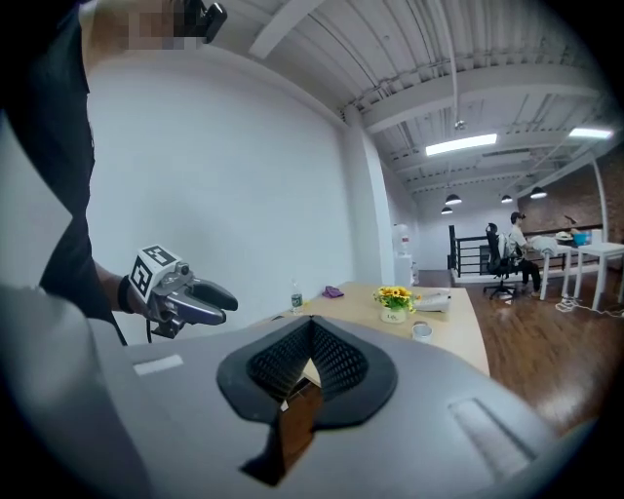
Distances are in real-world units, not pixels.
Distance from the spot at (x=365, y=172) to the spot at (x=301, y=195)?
approximately 901 mm

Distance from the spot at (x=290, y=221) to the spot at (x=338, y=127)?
approximately 1543 mm

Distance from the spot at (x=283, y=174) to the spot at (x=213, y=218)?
approximately 567 mm

